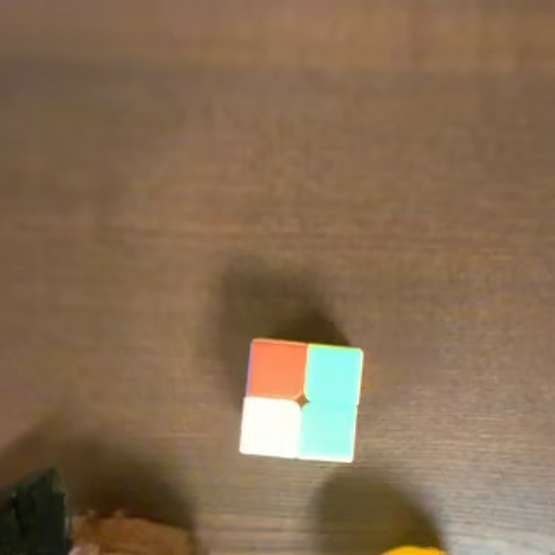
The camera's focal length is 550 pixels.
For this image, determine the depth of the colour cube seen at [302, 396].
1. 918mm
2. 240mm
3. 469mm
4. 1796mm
2
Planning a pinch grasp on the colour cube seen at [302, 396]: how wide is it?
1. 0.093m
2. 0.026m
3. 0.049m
3
